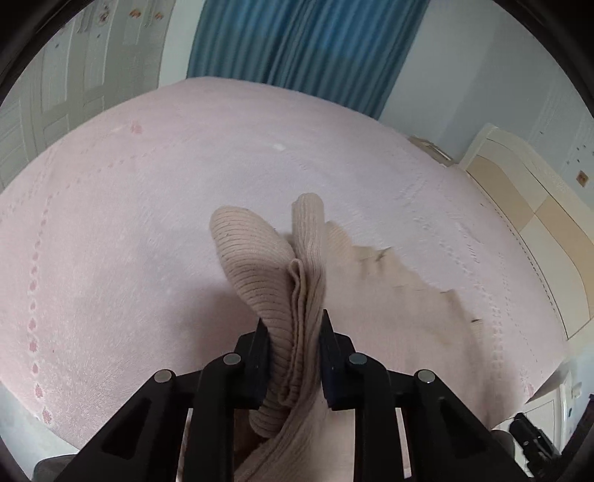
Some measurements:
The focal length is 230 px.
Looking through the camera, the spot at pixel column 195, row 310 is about 19.4 centimetres away.
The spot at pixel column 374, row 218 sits 39.6 centimetres from the camera.
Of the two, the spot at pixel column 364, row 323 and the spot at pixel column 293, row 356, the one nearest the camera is the spot at pixel column 293, row 356.
